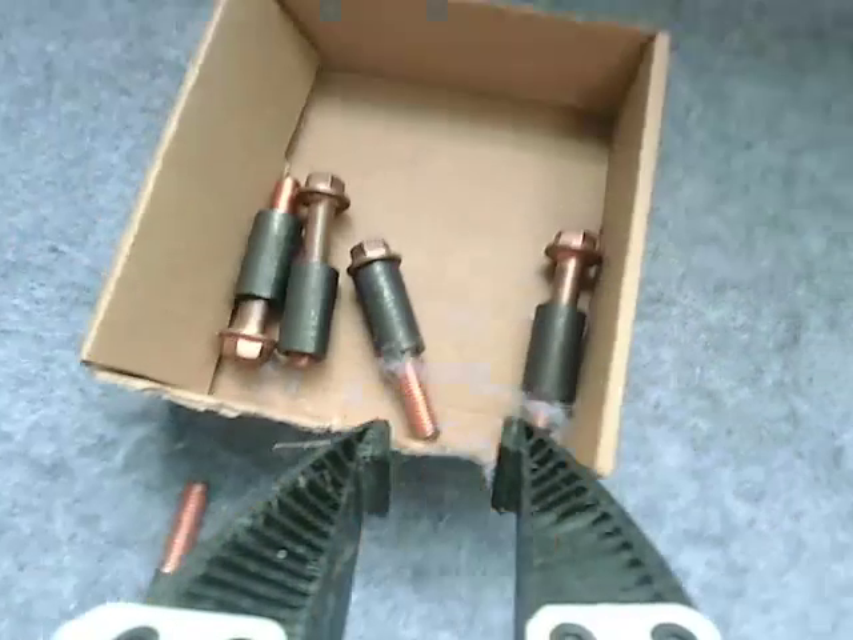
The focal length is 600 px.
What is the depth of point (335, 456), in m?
0.11
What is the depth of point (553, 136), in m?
0.24
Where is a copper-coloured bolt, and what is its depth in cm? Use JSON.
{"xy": [573, 252], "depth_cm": 21.1}
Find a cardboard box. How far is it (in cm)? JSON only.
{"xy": [481, 127], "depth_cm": 24.5}
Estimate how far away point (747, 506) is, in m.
0.20
